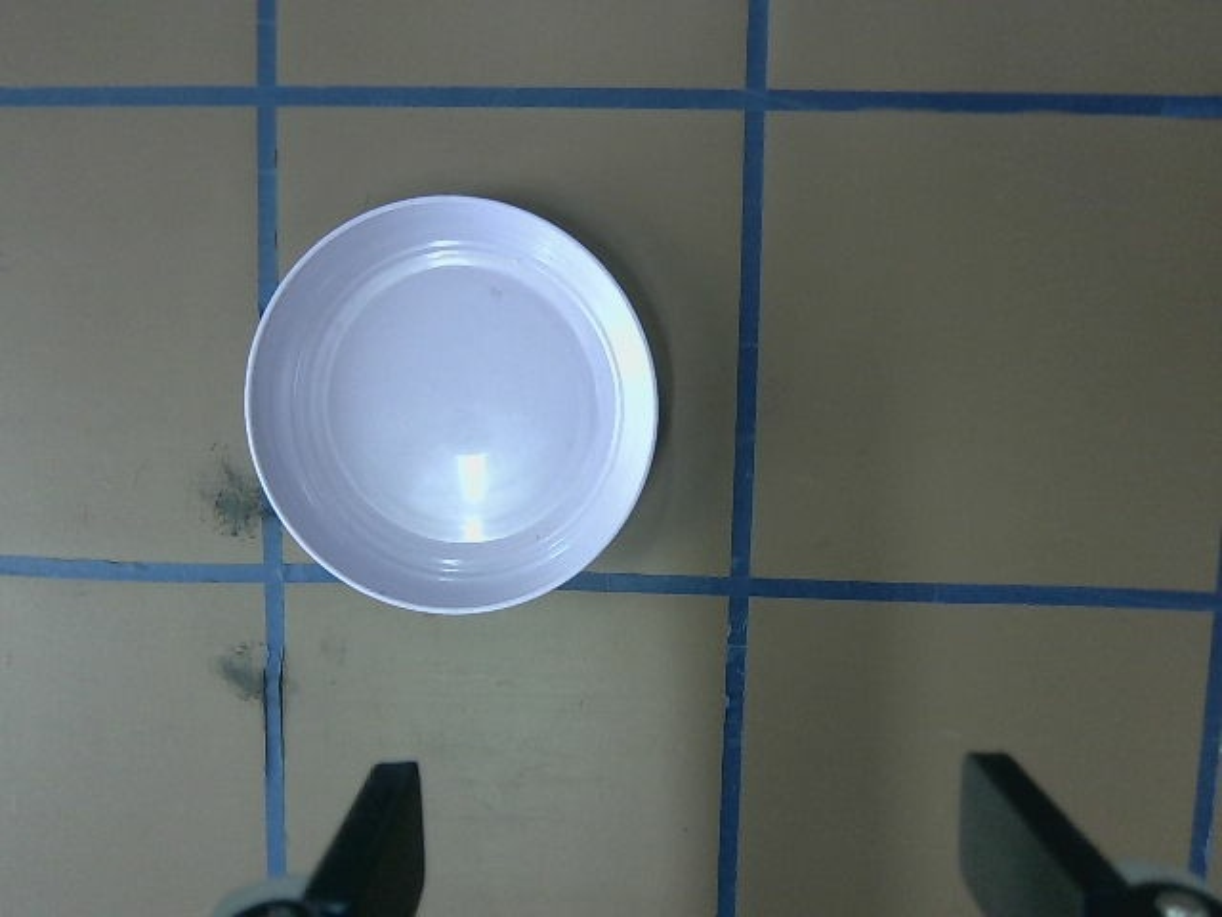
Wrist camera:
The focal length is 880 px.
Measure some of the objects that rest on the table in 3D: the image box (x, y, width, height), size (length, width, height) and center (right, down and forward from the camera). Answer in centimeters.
1. white plate: [244, 197, 413, 416], [19.5, 19.3, 2.2], [-7.7, -2.5, 43.8] cm

